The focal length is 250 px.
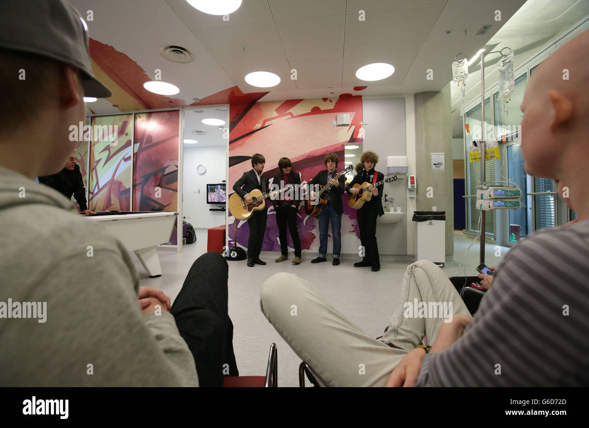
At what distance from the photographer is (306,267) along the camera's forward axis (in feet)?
12.1

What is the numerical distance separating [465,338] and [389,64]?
3.98 meters

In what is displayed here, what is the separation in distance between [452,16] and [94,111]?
21.2ft

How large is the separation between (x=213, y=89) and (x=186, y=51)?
998mm

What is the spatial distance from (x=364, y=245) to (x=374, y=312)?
6.23 ft

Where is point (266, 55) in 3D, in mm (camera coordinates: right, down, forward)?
(-369, -2090, 3316)

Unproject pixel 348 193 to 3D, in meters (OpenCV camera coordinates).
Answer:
(0.92, -0.35, 4.29)

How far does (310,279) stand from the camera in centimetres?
302

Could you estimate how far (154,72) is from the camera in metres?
3.76

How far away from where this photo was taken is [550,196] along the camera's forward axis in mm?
3932

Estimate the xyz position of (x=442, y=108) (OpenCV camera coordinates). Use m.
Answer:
(2.51, -1.79, 4.25)

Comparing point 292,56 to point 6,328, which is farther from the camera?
point 292,56

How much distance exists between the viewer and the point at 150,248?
299 centimetres

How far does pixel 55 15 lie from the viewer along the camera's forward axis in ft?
1.20

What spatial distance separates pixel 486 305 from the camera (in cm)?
38

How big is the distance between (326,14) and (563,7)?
2990 millimetres

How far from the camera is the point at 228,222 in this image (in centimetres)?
477

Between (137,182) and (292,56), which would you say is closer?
(292,56)

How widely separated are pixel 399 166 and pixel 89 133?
6.59 m

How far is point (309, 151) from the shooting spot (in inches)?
180

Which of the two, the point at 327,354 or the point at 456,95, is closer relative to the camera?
the point at 327,354
